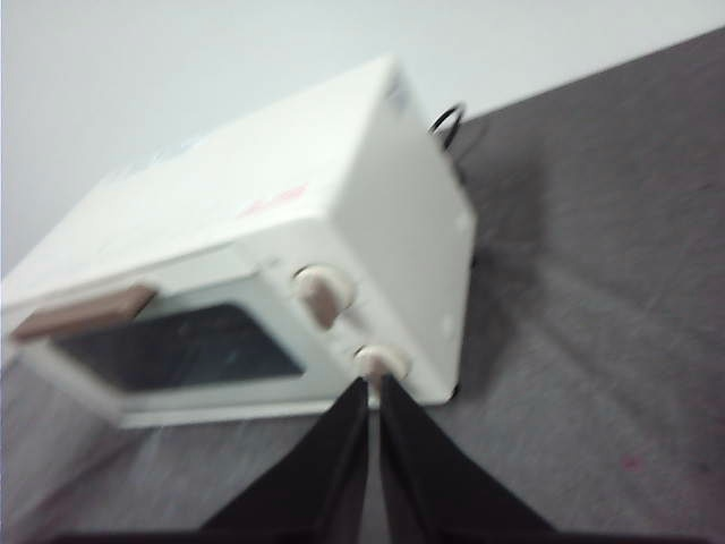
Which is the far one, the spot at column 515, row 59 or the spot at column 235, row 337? Looks like the spot at column 515, row 59.
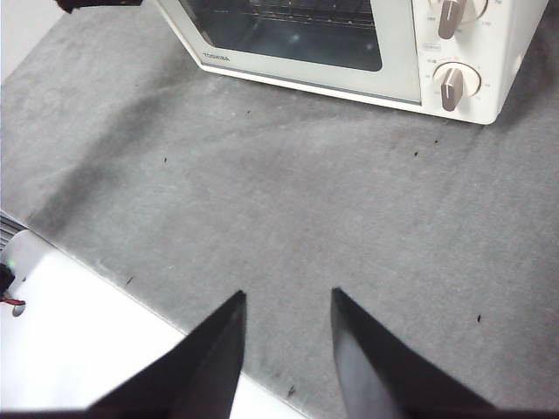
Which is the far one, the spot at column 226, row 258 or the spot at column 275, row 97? Looks like the spot at column 275, row 97.
